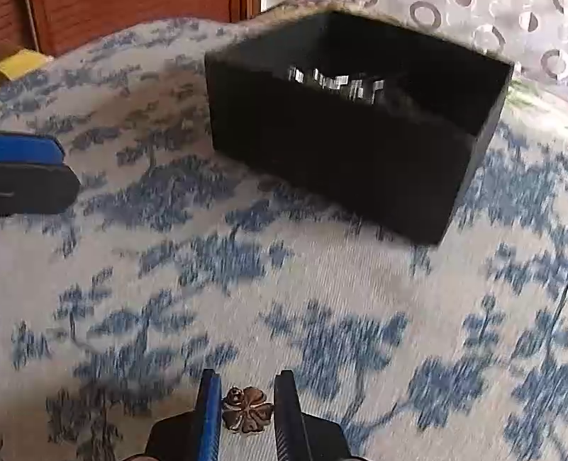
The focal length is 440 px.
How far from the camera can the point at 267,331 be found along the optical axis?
0.153 meters

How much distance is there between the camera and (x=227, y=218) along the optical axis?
0.194 meters

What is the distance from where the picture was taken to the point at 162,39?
378 millimetres

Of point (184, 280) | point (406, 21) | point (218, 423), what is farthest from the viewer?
point (406, 21)

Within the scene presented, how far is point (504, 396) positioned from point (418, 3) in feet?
6.974

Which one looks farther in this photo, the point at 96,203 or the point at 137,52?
the point at 137,52

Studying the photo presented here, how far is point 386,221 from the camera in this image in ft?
0.625

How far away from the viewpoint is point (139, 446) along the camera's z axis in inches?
4.63

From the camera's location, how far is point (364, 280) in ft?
0.563

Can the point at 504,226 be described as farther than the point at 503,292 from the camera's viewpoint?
Yes

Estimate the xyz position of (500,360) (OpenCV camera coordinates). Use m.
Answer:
(0.083, 0.047, 0.146)

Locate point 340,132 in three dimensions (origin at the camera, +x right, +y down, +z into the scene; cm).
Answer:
(2.4, -4.1, 17.7)

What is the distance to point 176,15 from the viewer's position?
1.111m

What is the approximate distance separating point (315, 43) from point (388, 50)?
0.047 metres

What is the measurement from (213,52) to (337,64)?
0.113m

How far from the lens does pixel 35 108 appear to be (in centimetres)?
28.0

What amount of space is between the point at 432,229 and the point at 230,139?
0.108 m

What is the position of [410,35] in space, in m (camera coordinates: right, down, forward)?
(0.081, -0.124, 0.249)

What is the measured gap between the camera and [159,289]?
16.4cm

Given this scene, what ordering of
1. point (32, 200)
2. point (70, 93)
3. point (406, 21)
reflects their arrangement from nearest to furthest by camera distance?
point (32, 200), point (70, 93), point (406, 21)

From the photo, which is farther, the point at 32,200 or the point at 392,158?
the point at 392,158

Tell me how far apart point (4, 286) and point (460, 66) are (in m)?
0.272

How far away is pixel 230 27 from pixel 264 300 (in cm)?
33.3
